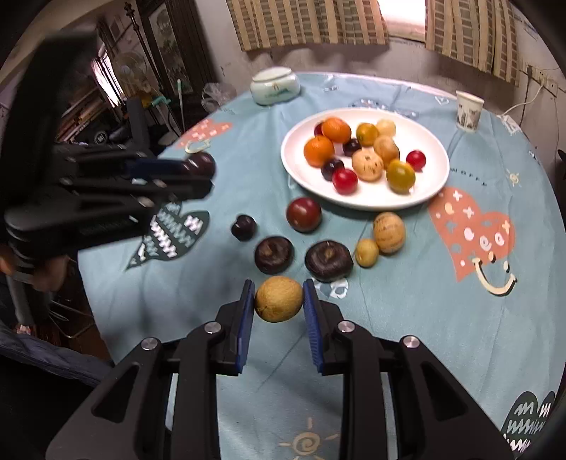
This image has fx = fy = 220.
To stop the small yellow fruit at (366, 248) from being pushed sideways into the small yellow-brown fruit at (279, 294), which side of the small yellow fruit at (366, 248) should a stopper go on, right or left, as the camera sees it?
a. right
b. left
=> b
If the small yellow fruit at (366, 248) stays put and the small yellow-brown fruit at (279, 294) is nudged sideways toward it, is the small yellow-brown fruit at (279, 294) nudged right or left?
a. left
b. right
=> b
Does the small yellow-brown fruit at (279, 294) fail to be nearer the camera than the small yellow fruit at (366, 248)?
a. yes
b. no
=> b
